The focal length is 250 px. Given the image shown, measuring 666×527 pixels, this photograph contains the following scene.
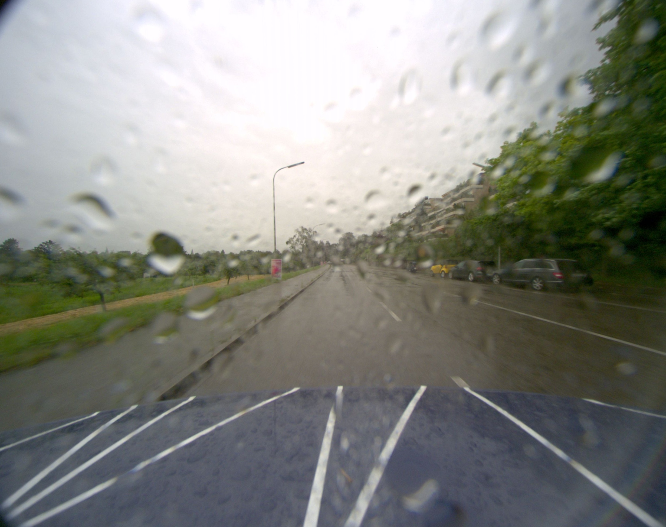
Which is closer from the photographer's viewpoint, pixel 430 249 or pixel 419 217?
pixel 430 249

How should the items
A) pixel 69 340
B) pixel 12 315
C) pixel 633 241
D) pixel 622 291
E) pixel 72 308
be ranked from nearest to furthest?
pixel 69 340
pixel 622 291
pixel 633 241
pixel 12 315
pixel 72 308

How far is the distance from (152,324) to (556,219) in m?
21.8

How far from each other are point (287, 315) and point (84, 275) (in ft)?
61.8

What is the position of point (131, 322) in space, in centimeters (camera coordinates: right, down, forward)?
(-458, 134, 577)

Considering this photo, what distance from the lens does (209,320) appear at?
22.4 ft

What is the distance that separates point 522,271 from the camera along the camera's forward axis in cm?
1176

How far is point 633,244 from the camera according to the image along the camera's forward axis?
50.8 feet

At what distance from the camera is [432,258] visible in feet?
96.6

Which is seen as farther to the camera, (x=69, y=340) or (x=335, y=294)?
(x=335, y=294)

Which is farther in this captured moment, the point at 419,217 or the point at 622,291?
the point at 419,217

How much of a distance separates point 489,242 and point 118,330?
22469mm

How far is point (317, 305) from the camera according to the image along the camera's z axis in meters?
9.69

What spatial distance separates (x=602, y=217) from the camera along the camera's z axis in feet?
28.6

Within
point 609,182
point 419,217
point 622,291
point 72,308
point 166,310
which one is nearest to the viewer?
point 166,310

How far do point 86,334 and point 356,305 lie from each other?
6904 millimetres

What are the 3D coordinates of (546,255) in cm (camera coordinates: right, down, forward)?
(1656, -62, 1851)

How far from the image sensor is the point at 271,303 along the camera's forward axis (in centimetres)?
945

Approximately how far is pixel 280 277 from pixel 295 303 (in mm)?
8930

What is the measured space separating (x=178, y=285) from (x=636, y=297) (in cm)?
5565

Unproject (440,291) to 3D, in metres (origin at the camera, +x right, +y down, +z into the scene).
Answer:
(5.31, 1.38, 11.88)

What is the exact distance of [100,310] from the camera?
71.7ft

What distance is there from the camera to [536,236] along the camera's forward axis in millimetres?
17521
